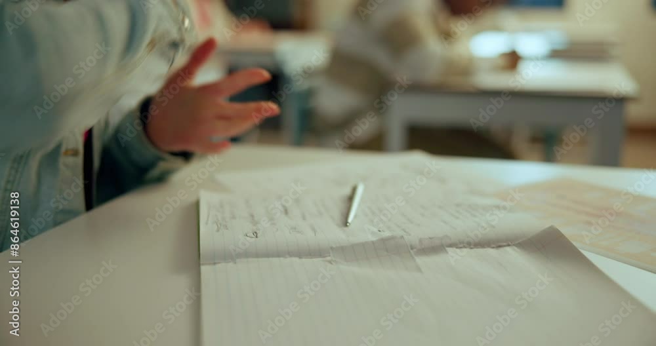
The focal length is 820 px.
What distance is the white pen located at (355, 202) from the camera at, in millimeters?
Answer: 742
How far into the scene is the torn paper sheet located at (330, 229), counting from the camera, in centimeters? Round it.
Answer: 68
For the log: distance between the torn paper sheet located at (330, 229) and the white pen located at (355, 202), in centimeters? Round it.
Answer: 7
